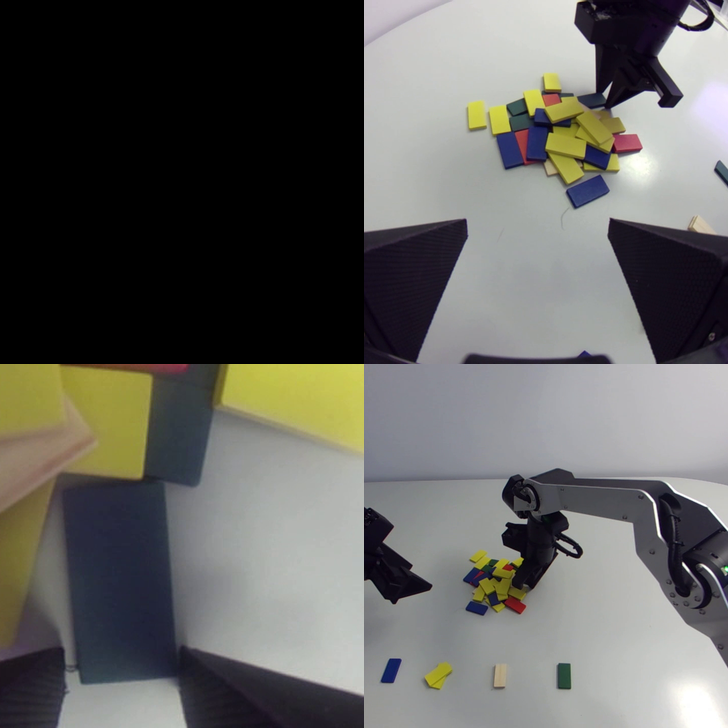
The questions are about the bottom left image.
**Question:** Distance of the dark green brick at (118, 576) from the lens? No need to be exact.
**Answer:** Roughly 11 cm

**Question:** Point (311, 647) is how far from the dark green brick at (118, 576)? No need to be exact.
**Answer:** Roughly 5 cm

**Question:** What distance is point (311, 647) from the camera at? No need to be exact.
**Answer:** Roughly 12 cm

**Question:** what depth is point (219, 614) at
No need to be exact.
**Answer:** Roughly 12 cm

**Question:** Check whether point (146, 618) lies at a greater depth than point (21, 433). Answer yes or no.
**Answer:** Yes

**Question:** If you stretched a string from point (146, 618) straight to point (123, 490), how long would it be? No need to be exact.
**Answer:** Roughly 3 cm

